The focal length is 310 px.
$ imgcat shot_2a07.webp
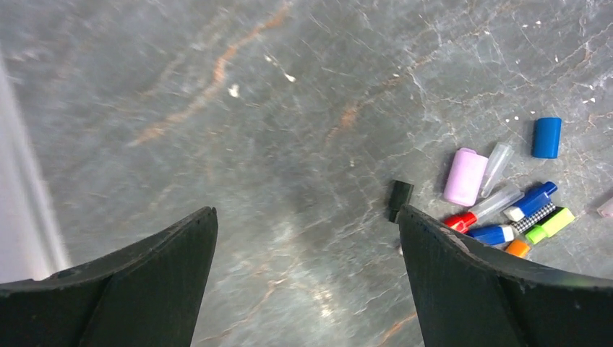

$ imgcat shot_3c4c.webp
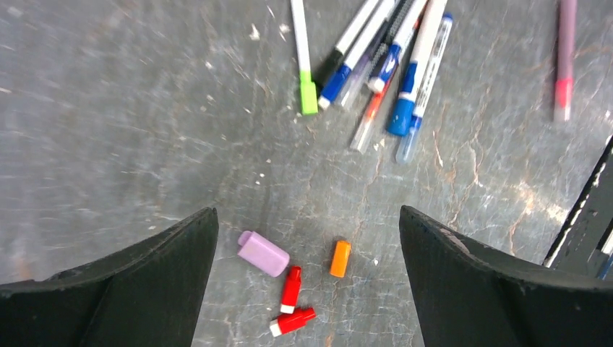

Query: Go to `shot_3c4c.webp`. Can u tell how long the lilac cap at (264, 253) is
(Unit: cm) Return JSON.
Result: {"estimate_cm": 4.8}
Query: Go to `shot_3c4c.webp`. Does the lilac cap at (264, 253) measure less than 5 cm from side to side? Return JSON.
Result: {"estimate": true}
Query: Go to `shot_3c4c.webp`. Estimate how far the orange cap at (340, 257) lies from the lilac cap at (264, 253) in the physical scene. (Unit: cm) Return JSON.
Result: {"estimate_cm": 6.7}
